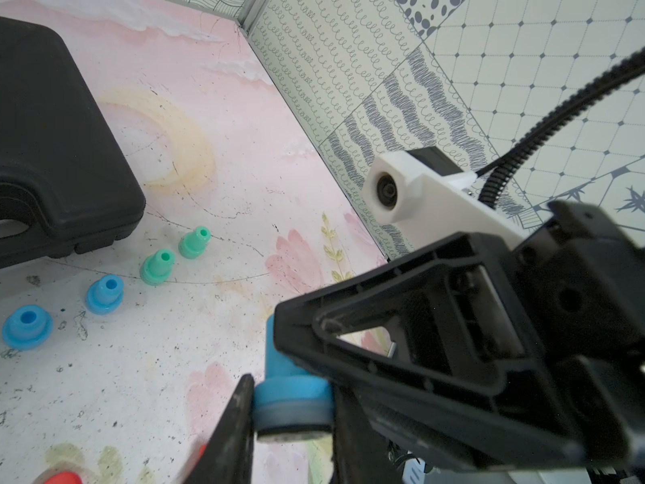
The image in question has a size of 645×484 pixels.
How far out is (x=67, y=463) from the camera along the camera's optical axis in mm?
173

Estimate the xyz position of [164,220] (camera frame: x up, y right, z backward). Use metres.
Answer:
(0.023, -0.180, -0.291)

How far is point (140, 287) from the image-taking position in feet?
0.811

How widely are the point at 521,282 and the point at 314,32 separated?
693mm

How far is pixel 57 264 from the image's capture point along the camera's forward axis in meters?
0.207

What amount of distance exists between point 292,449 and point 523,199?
1.832 ft

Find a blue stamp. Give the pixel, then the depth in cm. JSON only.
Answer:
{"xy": [289, 390], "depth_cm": 8.2}

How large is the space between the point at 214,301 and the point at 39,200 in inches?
6.85

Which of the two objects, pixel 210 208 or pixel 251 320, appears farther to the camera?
pixel 210 208

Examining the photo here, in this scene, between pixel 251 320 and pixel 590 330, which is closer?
pixel 590 330

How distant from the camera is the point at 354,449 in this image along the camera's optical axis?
6.7 cm

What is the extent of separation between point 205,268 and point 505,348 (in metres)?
0.289

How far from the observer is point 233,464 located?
0.205 ft

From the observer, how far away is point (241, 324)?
0.310 m

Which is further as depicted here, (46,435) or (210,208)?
(210,208)

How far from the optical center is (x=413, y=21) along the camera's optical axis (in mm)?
524

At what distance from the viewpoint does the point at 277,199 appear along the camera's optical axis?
0.447 m

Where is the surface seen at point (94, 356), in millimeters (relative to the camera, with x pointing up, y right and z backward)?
(-87, -186, -203)
